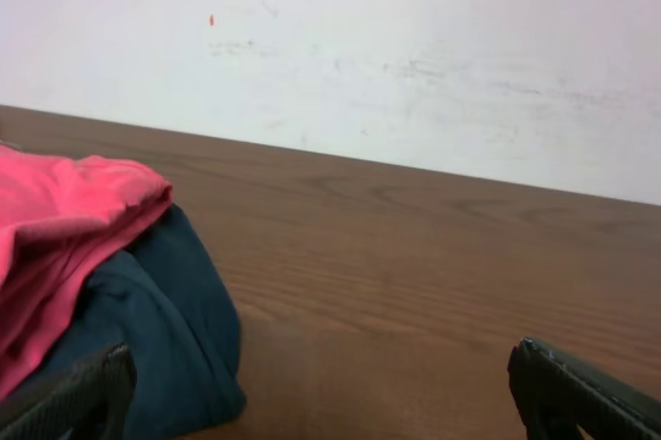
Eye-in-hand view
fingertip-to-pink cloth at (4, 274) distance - 16.7 cm
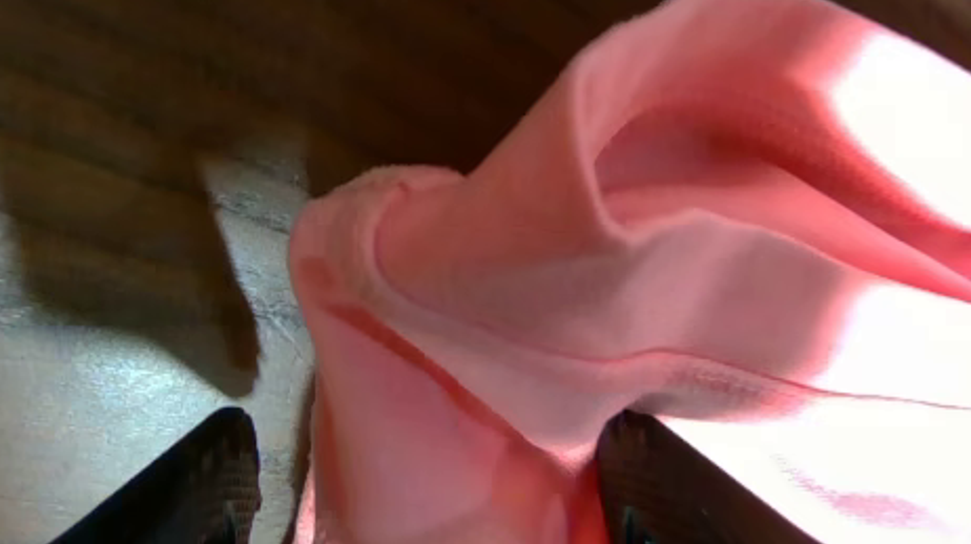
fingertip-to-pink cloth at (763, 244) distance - 5.6 cm
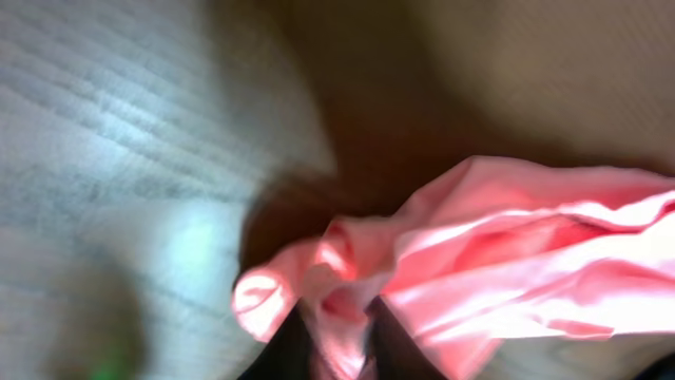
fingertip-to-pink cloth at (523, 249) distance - 15.2 cm
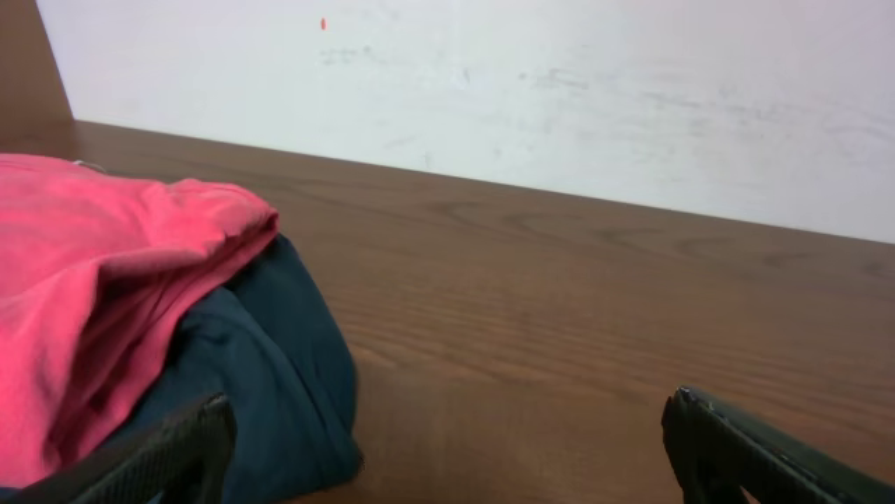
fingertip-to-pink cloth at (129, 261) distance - 18.7 cm
